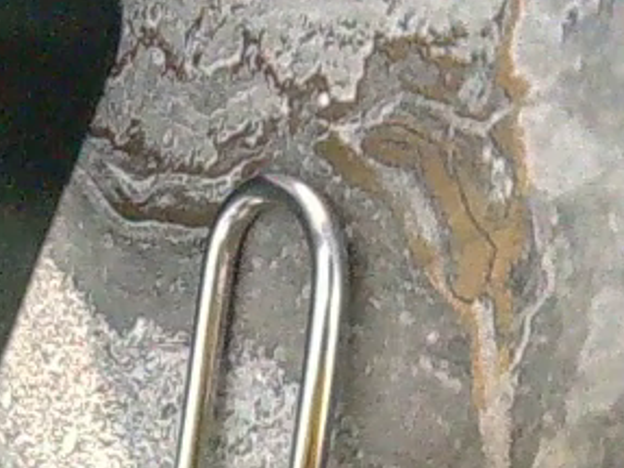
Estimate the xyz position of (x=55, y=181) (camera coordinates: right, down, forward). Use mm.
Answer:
(-41, -8, 135)

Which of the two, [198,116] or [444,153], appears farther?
[198,116]

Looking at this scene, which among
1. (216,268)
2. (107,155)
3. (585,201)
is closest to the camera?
(585,201)

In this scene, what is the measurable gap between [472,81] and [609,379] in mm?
31

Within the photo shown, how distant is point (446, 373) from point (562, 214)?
0.068 feet

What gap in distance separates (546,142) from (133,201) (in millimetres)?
67

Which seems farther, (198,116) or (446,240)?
(198,116)

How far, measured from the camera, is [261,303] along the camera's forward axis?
107 millimetres

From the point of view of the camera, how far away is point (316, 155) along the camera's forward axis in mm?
100

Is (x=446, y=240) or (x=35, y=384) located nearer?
(x=446, y=240)

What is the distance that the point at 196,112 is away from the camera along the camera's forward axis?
4.53 inches

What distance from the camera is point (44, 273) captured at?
5.74 inches

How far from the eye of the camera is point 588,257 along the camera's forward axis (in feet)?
0.254

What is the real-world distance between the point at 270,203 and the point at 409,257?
21 mm

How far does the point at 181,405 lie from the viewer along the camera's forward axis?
0.116 metres

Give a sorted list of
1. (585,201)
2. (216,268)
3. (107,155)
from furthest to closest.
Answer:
(107,155) → (216,268) → (585,201)

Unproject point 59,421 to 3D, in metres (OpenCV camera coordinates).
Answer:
(-0.044, 0.032, 0.144)

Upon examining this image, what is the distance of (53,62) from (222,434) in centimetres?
5.6

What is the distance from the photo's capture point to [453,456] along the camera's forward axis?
3.48 inches

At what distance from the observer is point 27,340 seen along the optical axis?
151 millimetres

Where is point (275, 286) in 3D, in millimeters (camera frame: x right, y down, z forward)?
(-5, 6, 106)

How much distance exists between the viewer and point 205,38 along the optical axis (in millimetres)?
113
